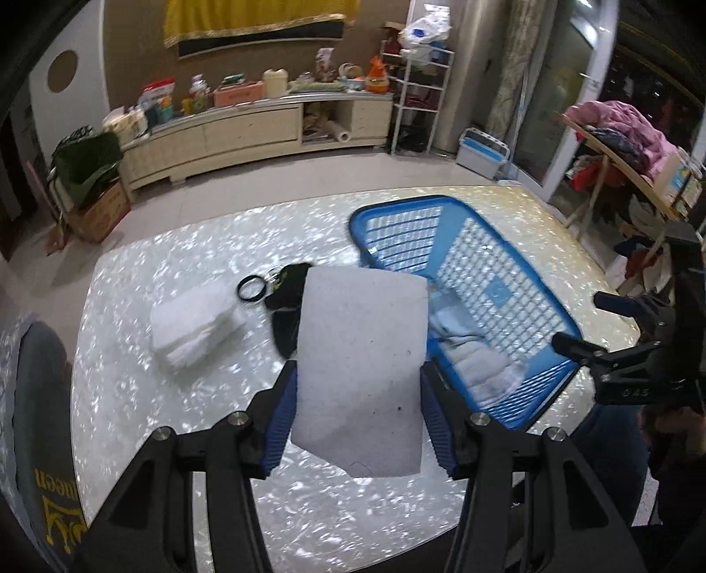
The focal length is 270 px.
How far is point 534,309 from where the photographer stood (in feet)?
0.879

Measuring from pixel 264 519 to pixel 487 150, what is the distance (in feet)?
7.052

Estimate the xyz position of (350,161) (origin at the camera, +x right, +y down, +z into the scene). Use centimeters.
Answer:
(-3.8, -81.8, 150.5)

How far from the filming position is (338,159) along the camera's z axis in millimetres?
1502

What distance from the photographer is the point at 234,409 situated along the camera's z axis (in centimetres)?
26.6

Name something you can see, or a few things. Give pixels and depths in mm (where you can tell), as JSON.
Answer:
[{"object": "black ring", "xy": [252, 288]}, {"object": "black pouch", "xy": [287, 299], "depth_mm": 327}, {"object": "folded white towel", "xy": [194, 330], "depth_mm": 280}, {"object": "white foam block", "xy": [362, 351], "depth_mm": 110}, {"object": "pearly table", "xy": [177, 419], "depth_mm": 245}]

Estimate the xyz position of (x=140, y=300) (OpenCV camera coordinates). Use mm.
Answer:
(-344, 8, 330)

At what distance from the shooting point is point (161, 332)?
27.1cm

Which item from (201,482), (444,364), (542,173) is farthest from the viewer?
(542,173)

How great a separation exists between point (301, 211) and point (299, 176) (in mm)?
1016

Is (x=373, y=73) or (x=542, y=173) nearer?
(x=373, y=73)

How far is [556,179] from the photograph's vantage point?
4.708 feet

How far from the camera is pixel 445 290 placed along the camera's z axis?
379 millimetres

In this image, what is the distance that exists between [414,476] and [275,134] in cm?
162.7

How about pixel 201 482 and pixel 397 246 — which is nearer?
pixel 201 482

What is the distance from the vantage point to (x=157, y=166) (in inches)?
42.69

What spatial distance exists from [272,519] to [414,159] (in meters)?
1.916

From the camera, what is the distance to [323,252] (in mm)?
424
